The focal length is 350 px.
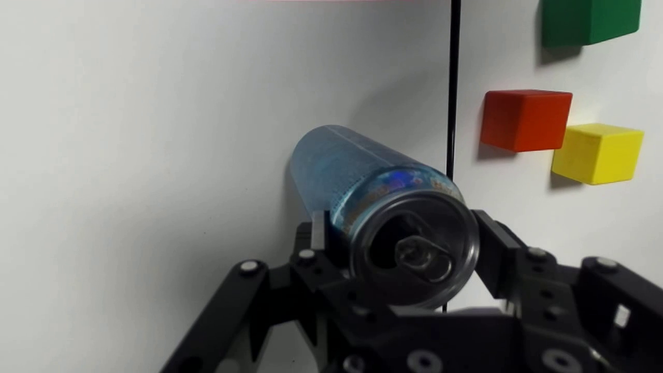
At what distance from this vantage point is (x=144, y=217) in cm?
30.3

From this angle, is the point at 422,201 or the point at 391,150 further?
the point at 391,150

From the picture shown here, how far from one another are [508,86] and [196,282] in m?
0.352

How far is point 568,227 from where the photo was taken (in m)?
0.420

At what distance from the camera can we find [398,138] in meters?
0.333

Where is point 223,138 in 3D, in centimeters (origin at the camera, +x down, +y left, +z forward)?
(-4.0, 8.6, 29.7)

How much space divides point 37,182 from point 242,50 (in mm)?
190

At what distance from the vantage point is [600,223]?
431mm

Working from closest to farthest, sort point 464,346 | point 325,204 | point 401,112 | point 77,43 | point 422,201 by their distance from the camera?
point 464,346 → point 422,201 → point 325,204 → point 77,43 → point 401,112

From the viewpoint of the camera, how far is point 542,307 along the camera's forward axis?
0.286 feet

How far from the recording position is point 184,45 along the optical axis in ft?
0.882

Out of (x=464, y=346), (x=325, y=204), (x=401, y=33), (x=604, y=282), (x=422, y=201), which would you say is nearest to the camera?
(x=464, y=346)

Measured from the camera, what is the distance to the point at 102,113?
27.1cm

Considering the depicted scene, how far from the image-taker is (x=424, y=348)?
74 millimetres

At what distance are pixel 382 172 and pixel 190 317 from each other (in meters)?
0.283

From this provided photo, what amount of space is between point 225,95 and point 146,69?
59mm

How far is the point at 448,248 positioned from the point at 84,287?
0.315 m

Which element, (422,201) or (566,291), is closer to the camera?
(566,291)

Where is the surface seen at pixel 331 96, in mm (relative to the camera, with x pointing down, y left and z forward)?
(-78, -4, 306)

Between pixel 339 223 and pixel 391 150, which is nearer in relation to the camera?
pixel 339 223

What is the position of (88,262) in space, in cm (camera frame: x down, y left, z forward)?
(6.6, 20.4, 30.5)

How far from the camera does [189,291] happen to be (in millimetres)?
335

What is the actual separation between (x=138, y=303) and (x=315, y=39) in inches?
11.13
